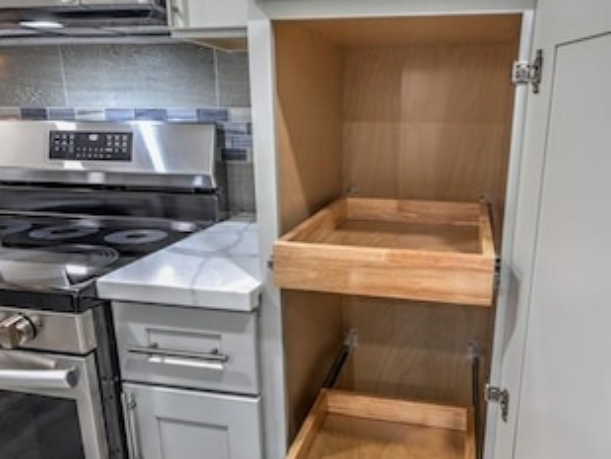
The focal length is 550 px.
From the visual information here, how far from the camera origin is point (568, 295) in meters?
0.81

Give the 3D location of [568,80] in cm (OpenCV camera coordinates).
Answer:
(39, -22, 82)

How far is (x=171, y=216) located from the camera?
1666 mm

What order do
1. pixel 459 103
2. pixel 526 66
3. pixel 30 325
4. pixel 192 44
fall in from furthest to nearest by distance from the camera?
pixel 192 44
pixel 459 103
pixel 30 325
pixel 526 66

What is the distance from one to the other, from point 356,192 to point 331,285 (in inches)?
23.1

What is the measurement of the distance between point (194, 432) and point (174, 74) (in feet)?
3.43

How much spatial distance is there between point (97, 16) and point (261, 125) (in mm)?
630

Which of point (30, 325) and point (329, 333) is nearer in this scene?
point (30, 325)

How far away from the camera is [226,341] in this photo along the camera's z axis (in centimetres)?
112

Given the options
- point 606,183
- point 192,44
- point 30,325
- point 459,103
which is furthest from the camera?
point 192,44

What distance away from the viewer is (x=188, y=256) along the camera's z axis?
131 centimetres

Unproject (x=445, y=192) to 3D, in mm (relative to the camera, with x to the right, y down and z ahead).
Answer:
(376, -93, 1468)

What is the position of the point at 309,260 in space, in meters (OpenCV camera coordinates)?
(0.01, 0.06, 1.01)

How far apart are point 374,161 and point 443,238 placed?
0.32 m

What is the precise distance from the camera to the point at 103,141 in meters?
1.70

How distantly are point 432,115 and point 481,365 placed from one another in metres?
0.68

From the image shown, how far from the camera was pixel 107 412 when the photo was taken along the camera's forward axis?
3.86ft

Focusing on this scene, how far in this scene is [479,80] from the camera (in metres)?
1.38

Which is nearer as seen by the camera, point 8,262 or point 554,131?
point 554,131

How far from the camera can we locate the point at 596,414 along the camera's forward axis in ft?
2.45

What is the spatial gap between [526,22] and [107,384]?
106 cm

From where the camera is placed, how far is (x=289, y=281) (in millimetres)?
1028

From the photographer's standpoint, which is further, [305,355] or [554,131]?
[305,355]
